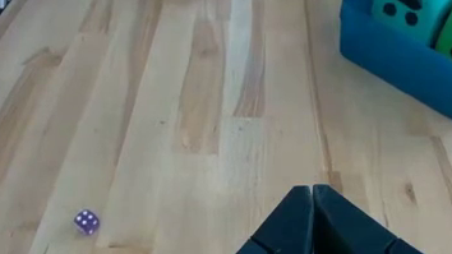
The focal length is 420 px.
Input: After flipping this image so left swaps with right, is the teal die seen at (419, 23) on the right or left?
Options: left | right
Output: left
Input: Which half, top or bottom, does the blue tray seen at (405, 63) occupy after the frame is given a three-quarter turn clockwise?
Options: top | bottom
Output: top
Input: In which direction, right or left, would the blue tray seen at (405, 63) travel across the frame if it were brought toward the middle?
Options: right | left
Output: left
Input: To slip past the teal die seen at (419, 23) without contact, should the gripper travel along the left or right part of the frame?
Options: left | right
Output: left
